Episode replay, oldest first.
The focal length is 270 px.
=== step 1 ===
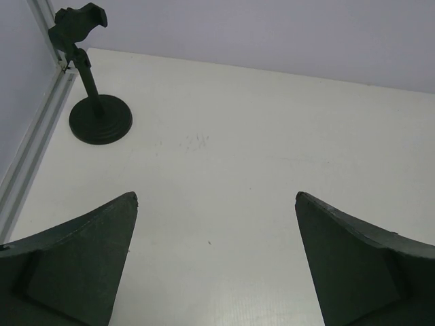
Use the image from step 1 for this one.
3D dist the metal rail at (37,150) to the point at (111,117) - 146 millimeters
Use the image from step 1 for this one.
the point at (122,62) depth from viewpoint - 594 millimeters
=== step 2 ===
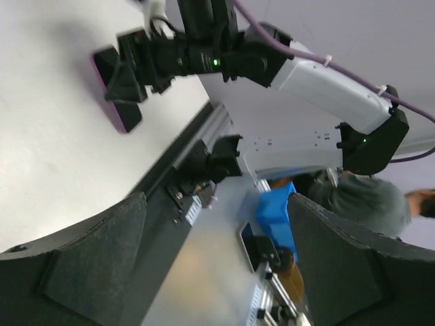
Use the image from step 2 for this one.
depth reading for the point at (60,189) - 379 millimeters
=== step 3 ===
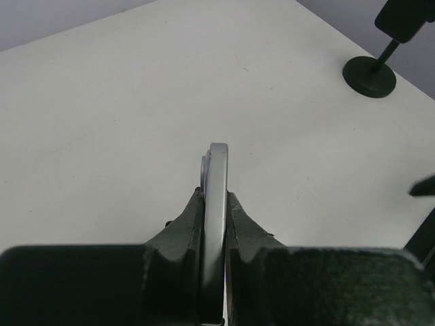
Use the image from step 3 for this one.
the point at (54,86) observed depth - 463 millimeters
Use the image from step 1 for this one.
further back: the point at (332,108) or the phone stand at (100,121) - the point at (332,108)
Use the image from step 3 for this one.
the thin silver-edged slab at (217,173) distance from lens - 112 millimeters
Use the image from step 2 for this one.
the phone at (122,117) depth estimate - 488 millimeters
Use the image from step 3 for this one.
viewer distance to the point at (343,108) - 518 millimeters
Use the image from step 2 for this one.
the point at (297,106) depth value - 776 millimeters
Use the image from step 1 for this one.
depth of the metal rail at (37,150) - 485 millimeters
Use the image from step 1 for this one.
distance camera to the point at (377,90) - 676 millimeters
